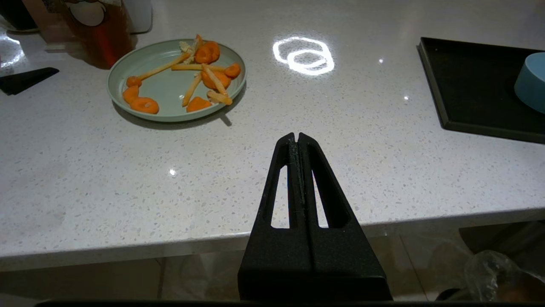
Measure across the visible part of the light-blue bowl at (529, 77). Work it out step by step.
True size: about 8.0 cm
Edges: (529, 55), (529, 106)
Size in the image = 106 - 55 = 51 px
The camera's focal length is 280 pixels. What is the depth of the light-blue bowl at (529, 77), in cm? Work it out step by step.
Distance = focal length * true size / size in the image = 280 * 8.0 / 51 = 43.9 cm
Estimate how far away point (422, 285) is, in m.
1.09
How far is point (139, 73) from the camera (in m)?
0.43
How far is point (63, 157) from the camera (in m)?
0.34
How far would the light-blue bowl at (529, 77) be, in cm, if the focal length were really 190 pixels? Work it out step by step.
Distance = focal length * true size / size in the image = 190 * 8.0 / 51 = 29.8 cm
